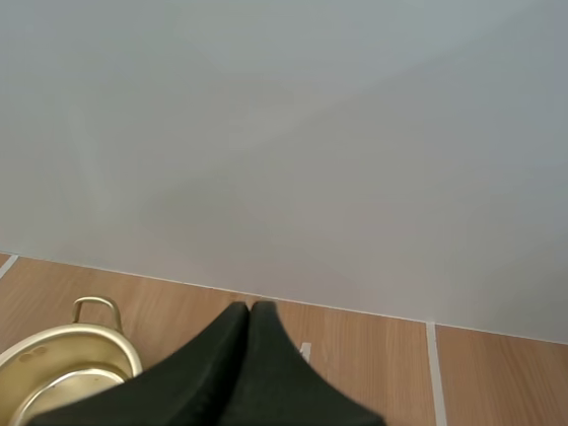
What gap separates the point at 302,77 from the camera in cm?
31.5

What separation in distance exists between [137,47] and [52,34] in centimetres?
7.5

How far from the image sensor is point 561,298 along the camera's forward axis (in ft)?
1.47

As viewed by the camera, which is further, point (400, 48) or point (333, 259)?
point (333, 259)

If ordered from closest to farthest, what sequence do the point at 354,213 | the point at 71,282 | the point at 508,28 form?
the point at 508,28
the point at 354,213
the point at 71,282

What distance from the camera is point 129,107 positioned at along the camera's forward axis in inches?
14.61

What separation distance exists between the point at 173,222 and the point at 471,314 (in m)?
0.40

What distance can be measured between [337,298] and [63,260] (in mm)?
409

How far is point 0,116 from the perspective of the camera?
410 mm

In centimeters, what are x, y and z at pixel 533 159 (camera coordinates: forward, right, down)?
(32.6, 21.3, -4.5)

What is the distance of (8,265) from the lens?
0.59 m

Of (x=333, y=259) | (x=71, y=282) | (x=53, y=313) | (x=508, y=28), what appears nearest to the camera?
(x=508, y=28)

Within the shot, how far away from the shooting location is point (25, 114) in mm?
402

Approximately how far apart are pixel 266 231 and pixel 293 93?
0.606 feet

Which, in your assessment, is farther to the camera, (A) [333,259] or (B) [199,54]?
(A) [333,259]

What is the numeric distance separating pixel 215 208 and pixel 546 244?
35.5 centimetres

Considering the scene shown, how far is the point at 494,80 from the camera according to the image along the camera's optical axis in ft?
0.94

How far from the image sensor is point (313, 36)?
11.39 inches

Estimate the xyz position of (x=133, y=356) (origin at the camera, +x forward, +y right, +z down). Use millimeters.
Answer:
(415, -157, 151)

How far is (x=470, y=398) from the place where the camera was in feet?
1.52

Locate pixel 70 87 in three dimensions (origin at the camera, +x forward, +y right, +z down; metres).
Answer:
(0.368, -0.198, -0.116)

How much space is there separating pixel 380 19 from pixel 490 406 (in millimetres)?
449

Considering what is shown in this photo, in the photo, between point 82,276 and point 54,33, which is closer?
point 54,33
